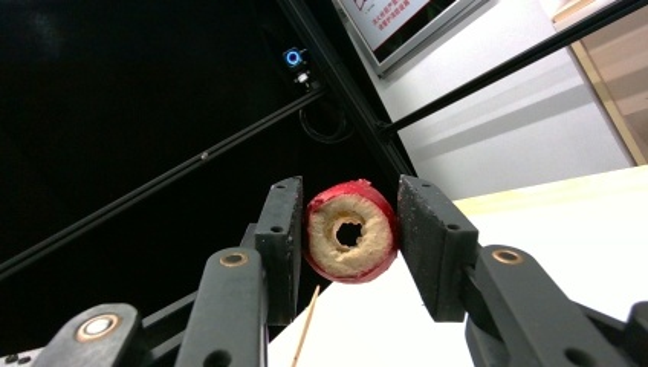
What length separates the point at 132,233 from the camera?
1.175m

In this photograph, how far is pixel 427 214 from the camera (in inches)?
3.20

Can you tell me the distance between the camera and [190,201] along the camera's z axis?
4.224 ft

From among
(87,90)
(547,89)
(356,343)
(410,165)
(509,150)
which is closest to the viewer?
(356,343)

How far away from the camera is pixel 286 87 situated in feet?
5.171

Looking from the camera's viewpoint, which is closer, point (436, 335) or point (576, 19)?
point (436, 335)

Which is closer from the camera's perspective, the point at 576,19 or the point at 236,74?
the point at 576,19

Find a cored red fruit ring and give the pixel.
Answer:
(352, 231)

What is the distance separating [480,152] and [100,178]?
5.324ft

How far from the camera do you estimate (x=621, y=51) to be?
3.634ft

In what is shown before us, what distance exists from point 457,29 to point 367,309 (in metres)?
1.394

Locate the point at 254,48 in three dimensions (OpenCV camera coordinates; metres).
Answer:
(-0.316, -0.618, 1.519)

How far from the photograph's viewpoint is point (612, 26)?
1095 mm

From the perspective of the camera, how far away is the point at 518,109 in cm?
140.5

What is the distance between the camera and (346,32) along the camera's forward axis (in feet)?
5.044

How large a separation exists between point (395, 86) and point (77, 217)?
152.2 centimetres

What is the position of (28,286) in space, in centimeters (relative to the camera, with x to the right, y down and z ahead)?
(-91.2, 32.1, 102.1)

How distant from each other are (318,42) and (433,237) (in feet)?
5.270
